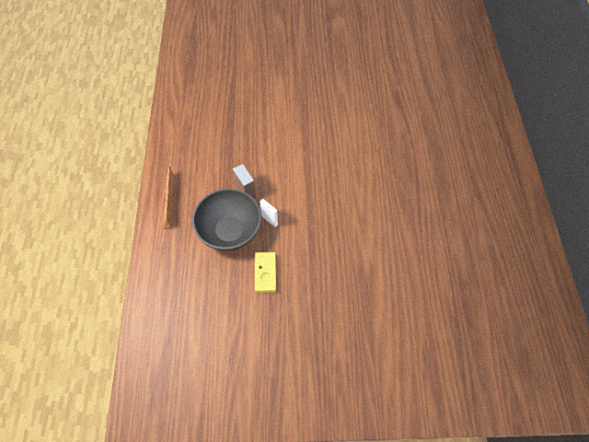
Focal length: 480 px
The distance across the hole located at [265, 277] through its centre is 22 mm.
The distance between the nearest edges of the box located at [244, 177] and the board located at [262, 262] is 137 mm.
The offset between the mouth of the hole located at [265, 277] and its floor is 6 mm.
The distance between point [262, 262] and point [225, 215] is 149 mm.
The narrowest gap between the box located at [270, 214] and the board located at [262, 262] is 69 mm.
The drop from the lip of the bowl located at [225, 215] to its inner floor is 53 mm.
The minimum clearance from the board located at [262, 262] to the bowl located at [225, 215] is 29 mm.
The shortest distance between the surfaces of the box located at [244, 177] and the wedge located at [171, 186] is 149 mm.
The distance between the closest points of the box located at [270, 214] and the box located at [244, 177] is 48 mm.
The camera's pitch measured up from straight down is 28°.
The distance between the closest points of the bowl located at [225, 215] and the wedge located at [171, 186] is 60 mm.
